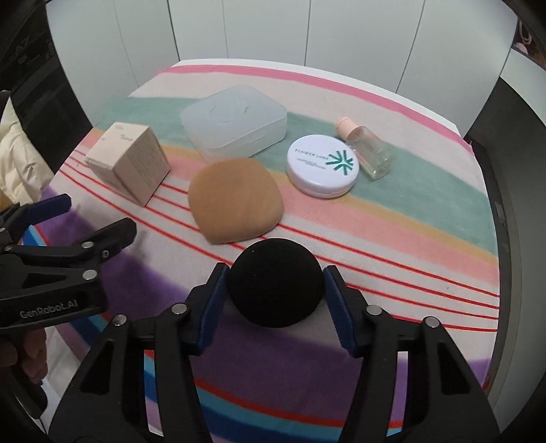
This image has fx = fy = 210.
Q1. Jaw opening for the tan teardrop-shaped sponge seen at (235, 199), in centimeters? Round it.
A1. It measures about 6 cm.

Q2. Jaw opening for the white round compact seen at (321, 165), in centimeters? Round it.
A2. It measures about 5 cm.

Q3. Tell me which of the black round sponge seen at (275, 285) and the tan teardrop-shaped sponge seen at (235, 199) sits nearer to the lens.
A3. Going with the black round sponge.

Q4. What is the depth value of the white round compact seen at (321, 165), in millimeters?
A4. That's 148 mm.

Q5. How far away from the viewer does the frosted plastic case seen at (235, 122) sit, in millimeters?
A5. About 158 mm from the camera.

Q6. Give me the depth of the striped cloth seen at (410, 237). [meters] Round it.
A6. The striped cloth seen at (410, 237) sits about 0.14 m away.

